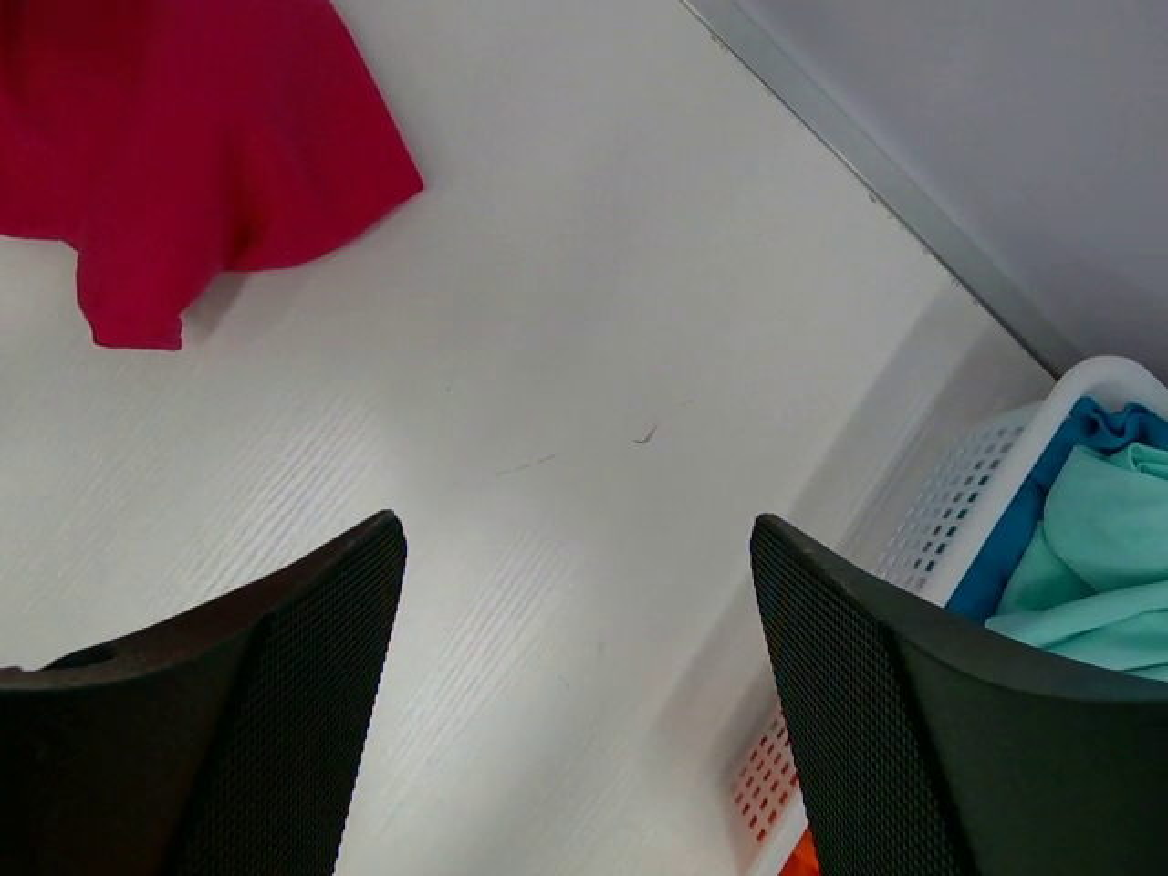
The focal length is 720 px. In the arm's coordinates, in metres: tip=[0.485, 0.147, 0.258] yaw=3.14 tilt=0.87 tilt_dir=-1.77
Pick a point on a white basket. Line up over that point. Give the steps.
White basket: pixel (959, 506)
Spot straight below the gripper: (479, 459)
Gap right in the image ≈ 0.237 m
Gap up in the image ≈ -0.022 m
Image right, in the arm's axes = (cos(yaw), sin(yaw)) = (cos(3.14), sin(3.14)) = (-1.000, 0.002)
Image up, in the arm's axes = (-sin(yaw), cos(yaw)) = (-0.002, -1.000)
Move = gap right × image right + gap up × image up = 0.237 × (-1.000, 0.002) + (-0.022) × (-0.002, -1.000) = (-0.237, 0.022) m
Goal = tip + move = (0.485, 0.147) + (-0.237, 0.022) = (0.248, 0.169) m
Distance to move = √((-0.237)² + 0.022²) = 0.238 m
Lined up before moving (within 0.02 m)? 0.238 ≥ 0.02, so no
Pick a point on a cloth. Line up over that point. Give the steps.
Cloth: pixel (188, 141)
Spot straight below the gripper: (479, 459)
Gap right in the image ≈ -0.122 m
Gap up in the image ≈ 0.134 m
Image right, in the arm's axes = (cos(yaw), sin(yaw)) = (cos(3.14), sin(3.14)) = (-1.000, 0.002)
Image up, in the arm's axes = (-sin(yaw), cos(yaw)) = (-0.002, -1.000)
Move = gap right × image right + gap up × image up = -0.122 × (-1.000, 0.002) + 0.134 × (-0.002, -1.000) = (0.122, -0.134) m
Goal = tip + move = (0.485, 0.147) + (0.122, -0.134) = (0.607, 0.013) m
Distance to move = √(0.122² + (-0.134)²) = 0.181 m
Lined up before moving (within 0.02 m)? 0.181 ≥ 0.02, so no
